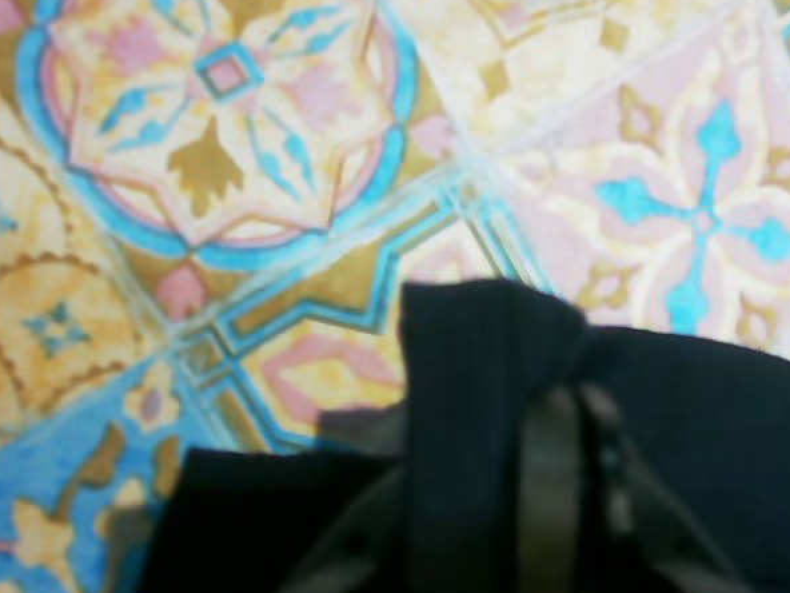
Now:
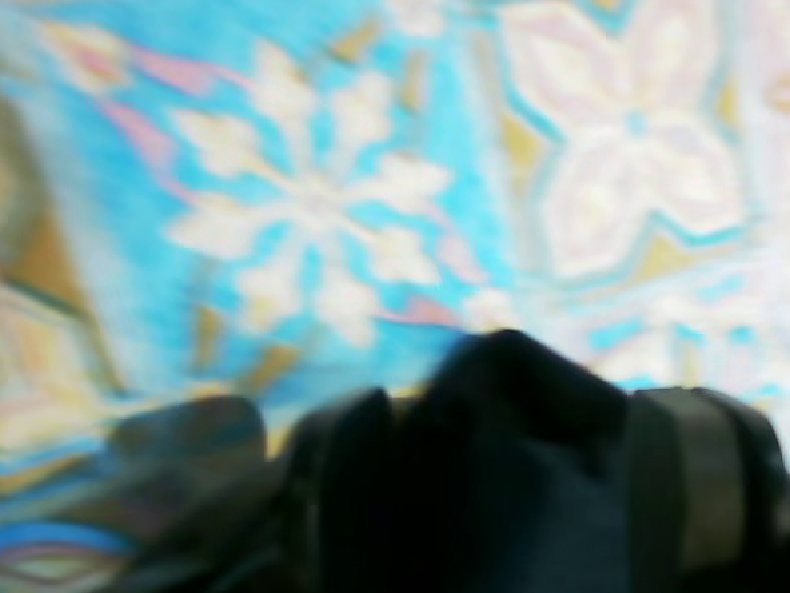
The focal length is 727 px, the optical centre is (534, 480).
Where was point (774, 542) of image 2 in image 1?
on the gripper
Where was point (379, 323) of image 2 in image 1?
out of view
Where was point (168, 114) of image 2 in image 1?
out of view
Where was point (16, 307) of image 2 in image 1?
out of view
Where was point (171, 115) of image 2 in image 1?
out of view
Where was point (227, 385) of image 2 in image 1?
out of view
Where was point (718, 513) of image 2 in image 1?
moved
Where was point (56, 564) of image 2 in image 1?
out of view
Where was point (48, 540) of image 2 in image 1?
out of view
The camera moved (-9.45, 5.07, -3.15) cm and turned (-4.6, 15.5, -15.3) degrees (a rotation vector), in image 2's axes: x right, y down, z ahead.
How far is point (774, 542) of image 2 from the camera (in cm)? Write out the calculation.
Same point in image 1: it moves with the camera, so can't triangulate
Estimated depth ~ 8.5 cm
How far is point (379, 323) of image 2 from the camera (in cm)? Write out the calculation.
Same point in image 1: out of view, so can't triangulate
Estimated depth ~ 17.3 cm
